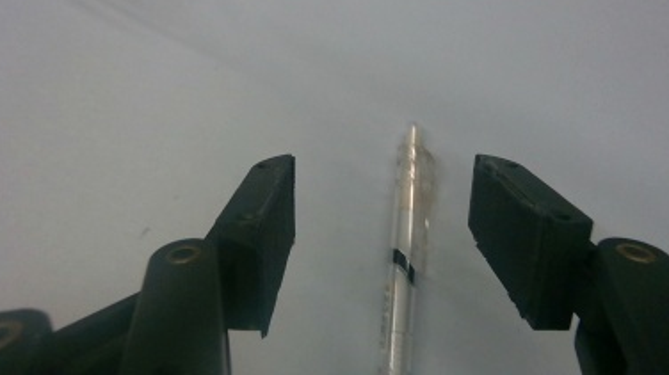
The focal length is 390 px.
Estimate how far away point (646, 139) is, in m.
0.164
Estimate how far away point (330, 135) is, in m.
0.171
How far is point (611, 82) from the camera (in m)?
0.174
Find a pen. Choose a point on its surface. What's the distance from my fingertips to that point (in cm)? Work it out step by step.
Where the fingertips would meet: pixel (378, 190), depth ≈ 11.2 cm
Pen: pixel (415, 159), depth ≈ 16.6 cm
Ahead = object depth - fingertip depth = 16.6 - 11.2 = 5.4 cm
Right of the fingertips ≈ 2.0 cm
Down from the fingertips ≈ -1.0 cm
Distance = √(ahead² + right² + down²) = √(5.4² + 2.0² + (-1.0)²) = 5.8 cm
